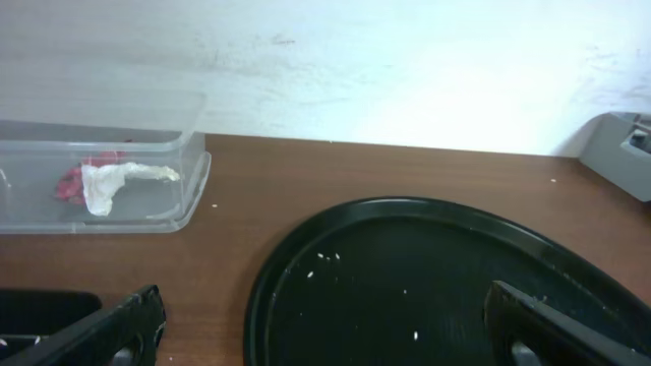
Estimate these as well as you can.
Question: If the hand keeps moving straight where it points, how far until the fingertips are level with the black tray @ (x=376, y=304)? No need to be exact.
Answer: 15 cm.

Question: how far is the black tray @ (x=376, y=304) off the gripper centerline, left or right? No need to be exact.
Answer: Right: 5 cm.

